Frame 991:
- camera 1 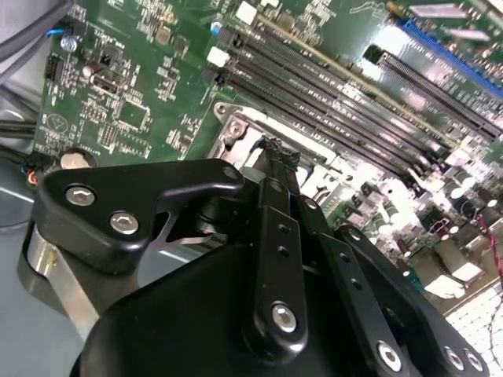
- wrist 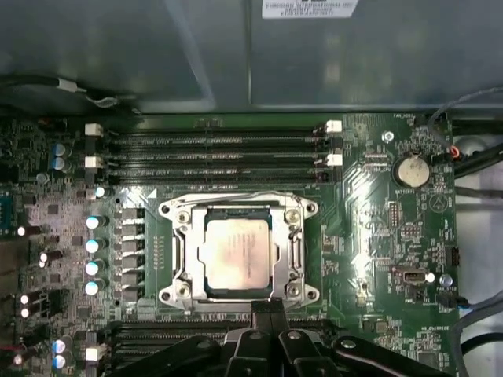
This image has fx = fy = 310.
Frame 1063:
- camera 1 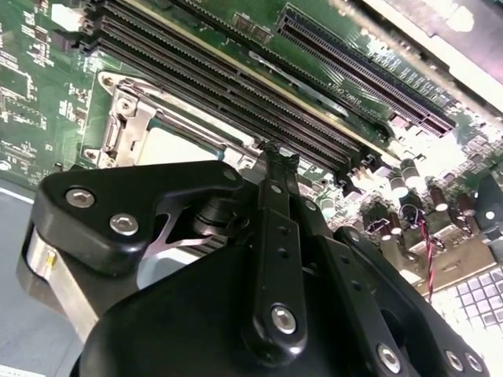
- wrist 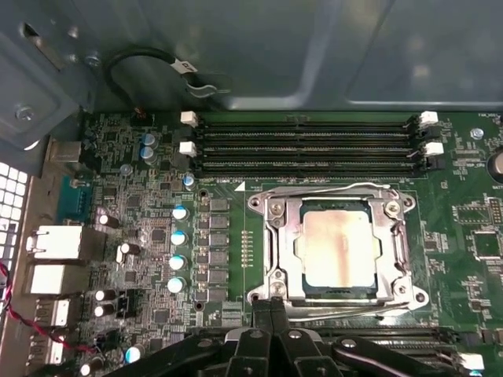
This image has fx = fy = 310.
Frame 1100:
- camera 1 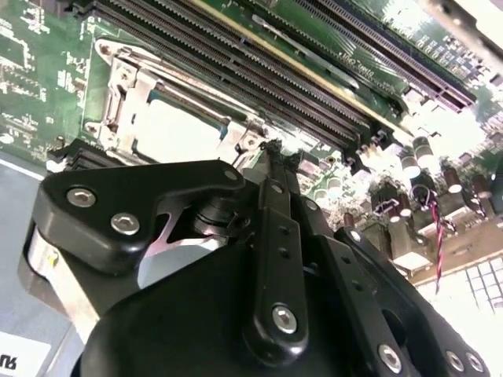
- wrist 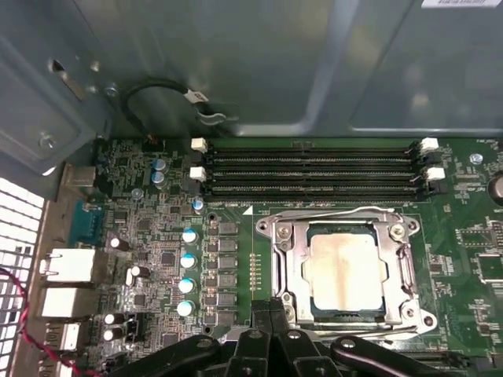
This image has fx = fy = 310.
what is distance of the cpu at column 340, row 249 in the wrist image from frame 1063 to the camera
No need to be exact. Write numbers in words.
One hundred seventy-six millimetres

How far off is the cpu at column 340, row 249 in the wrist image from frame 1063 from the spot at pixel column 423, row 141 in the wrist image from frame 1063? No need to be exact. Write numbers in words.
Eighty-four millimetres

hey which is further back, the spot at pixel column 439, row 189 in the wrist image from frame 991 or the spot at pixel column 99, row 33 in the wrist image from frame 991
The spot at pixel column 439, row 189 in the wrist image from frame 991

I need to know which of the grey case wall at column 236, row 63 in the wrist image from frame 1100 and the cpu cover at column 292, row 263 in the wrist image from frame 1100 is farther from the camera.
The cpu cover

